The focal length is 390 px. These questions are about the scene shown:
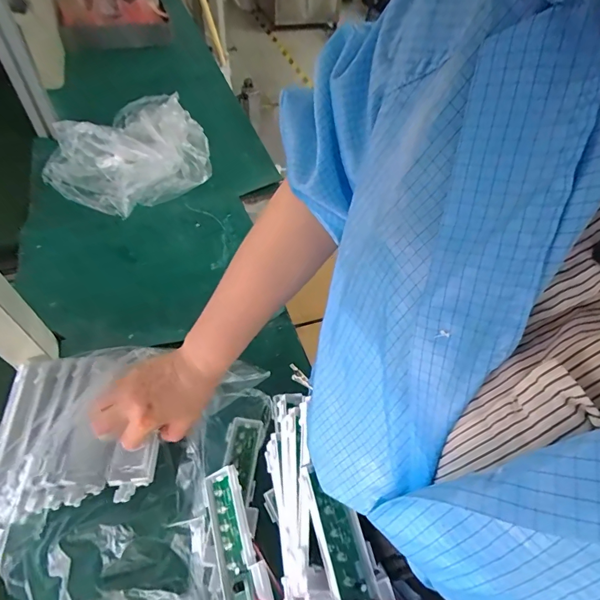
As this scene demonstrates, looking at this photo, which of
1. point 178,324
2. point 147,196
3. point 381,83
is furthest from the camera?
point 147,196

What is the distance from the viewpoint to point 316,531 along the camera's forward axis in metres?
0.295

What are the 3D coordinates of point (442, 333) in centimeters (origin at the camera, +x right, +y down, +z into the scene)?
(6.2, 1.5, 17.2)

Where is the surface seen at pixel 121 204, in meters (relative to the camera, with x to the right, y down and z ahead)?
(-0.306, -0.165, 0.674)

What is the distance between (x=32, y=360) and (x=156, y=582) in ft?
0.907

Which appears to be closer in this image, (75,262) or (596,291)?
(596,291)

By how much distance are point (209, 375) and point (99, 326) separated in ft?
0.742

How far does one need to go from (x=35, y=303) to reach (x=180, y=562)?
0.378 meters

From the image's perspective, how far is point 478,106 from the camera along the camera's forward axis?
0.158 metres

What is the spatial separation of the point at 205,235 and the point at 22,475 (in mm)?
403

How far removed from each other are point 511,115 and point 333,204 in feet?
0.500

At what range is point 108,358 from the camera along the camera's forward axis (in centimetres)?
47.0

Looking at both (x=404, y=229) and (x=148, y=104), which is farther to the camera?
(x=148, y=104)

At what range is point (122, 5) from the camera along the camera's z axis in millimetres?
1200

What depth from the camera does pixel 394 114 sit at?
221 millimetres

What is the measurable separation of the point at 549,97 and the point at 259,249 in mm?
246

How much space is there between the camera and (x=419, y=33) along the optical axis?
20.1cm

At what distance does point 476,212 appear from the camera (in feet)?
0.533

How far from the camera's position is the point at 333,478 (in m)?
0.271

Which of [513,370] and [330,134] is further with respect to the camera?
[330,134]

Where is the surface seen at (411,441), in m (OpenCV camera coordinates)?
(0.056, 0.072, 0.199)

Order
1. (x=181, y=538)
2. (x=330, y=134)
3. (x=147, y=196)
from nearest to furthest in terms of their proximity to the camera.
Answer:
(x=330, y=134), (x=181, y=538), (x=147, y=196)

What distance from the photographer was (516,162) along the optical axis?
153 millimetres
